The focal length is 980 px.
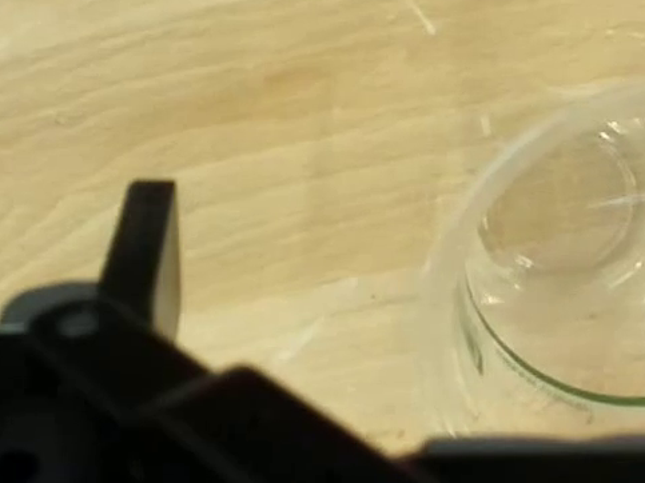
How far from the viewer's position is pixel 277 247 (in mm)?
287

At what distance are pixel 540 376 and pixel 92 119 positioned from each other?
151mm

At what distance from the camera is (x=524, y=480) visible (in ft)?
0.30

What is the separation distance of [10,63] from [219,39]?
61 millimetres

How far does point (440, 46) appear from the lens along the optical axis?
27.0cm

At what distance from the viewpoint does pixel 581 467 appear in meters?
0.09

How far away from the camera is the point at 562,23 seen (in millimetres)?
268

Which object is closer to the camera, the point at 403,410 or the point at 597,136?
the point at 597,136

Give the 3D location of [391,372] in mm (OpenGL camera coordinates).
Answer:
(20, -39, -296)

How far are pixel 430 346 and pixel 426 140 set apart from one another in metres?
0.06

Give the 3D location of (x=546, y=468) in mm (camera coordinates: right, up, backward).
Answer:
(20, -21, -92)

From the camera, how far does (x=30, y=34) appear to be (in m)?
0.27

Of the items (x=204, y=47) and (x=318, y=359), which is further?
(x=318, y=359)

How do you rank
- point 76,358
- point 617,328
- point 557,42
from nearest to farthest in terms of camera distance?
1. point 76,358
2. point 557,42
3. point 617,328

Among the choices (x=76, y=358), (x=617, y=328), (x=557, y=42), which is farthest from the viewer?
(x=617, y=328)

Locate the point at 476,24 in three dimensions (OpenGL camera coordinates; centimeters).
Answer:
(4.2, 6.0, -26.9)

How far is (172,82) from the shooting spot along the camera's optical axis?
0.906 ft

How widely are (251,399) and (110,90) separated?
203 mm

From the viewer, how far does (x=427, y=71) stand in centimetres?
27.2

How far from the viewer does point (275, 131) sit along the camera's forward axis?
0.914 ft

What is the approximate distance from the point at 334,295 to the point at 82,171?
0.271 feet

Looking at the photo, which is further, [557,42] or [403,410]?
[403,410]

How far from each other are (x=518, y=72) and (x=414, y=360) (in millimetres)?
90
